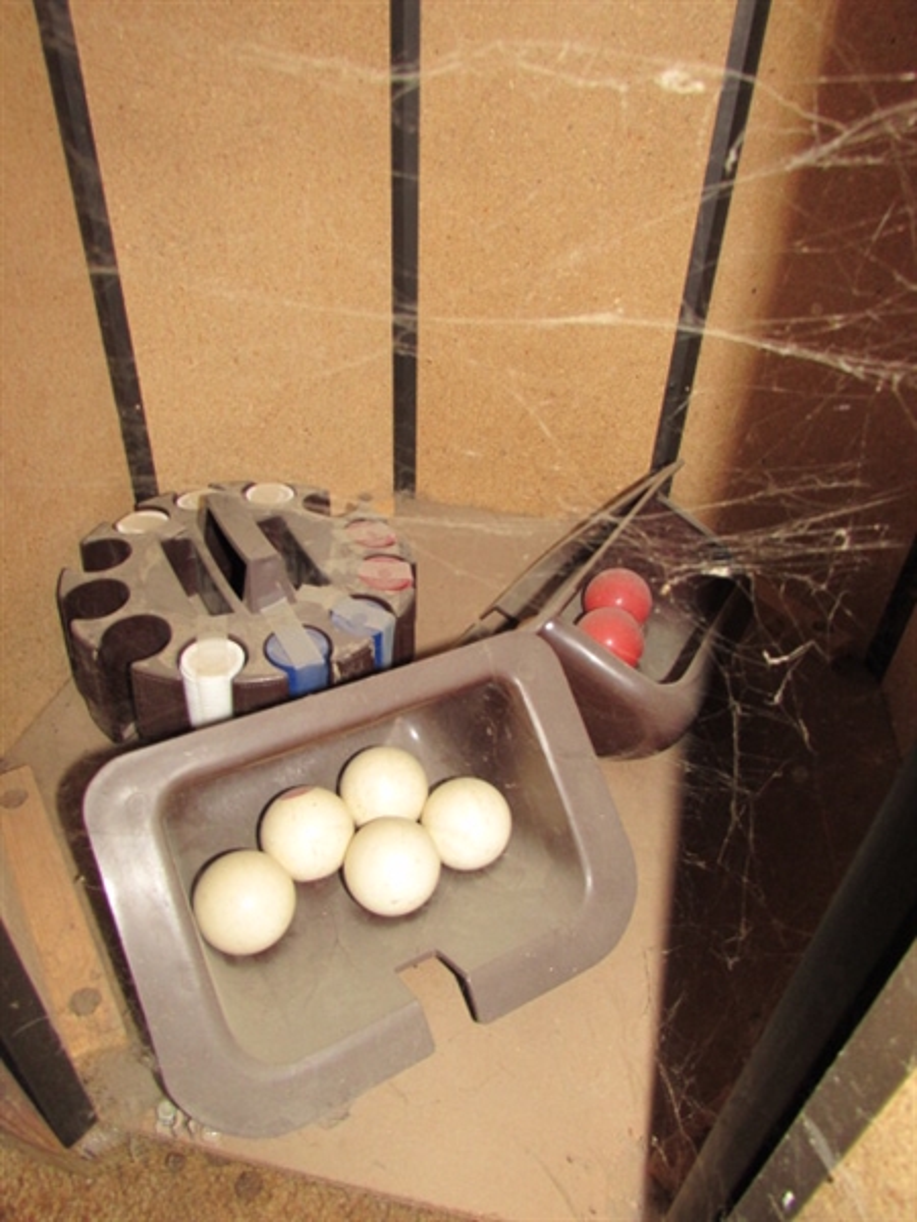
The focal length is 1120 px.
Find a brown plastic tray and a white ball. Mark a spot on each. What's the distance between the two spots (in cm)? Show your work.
Brown plastic tray: at (339, 948), depth ≈ 59.9 cm
White ball: at (243, 903), depth ≈ 57.0 cm
Offset in the image plane ≈ 5.5 cm
Depth offset = 59.9 − 57.0 = 2.9 cm
Total distance = √(offset in the image plane² + depth offset²) = √(5.5² + 2.9²) = 6.2 cm
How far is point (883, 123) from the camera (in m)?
0.600
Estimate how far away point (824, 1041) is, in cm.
41.1
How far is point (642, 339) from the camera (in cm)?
86.5
